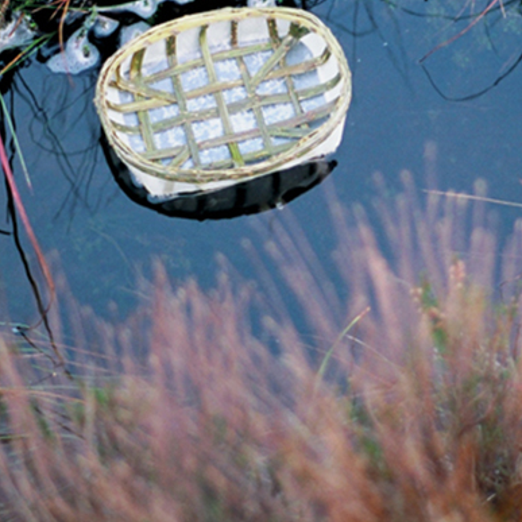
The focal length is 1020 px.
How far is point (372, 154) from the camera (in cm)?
80.2
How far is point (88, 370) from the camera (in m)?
0.73
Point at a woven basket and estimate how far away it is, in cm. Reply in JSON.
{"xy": [223, 97], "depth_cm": 87.8}
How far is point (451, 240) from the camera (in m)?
0.75
